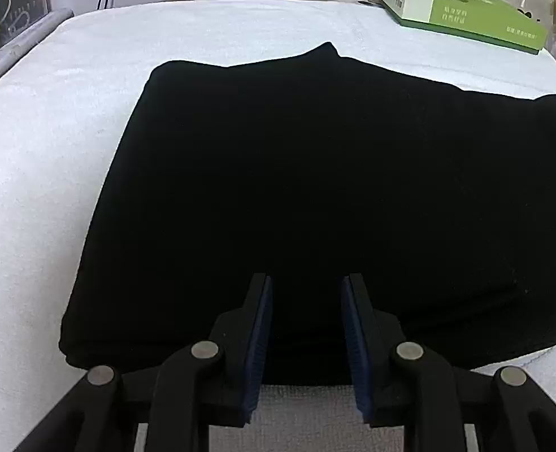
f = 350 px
Which object, the point at [432, 269] or the point at [221, 421], has more distance to the camera?
the point at [432, 269]
Which object, the point at [261, 191] or the point at [259, 32], has more distance to the camera?
the point at [259, 32]
16 cm: is the point at [166, 263] farther than that from the camera?
no
For the log: distance between the point at [432, 269] and the point at [261, 191], in centimetres?
7.8 cm
Estimate depth: the point at [473, 352]. [centimetres]
11.1 cm
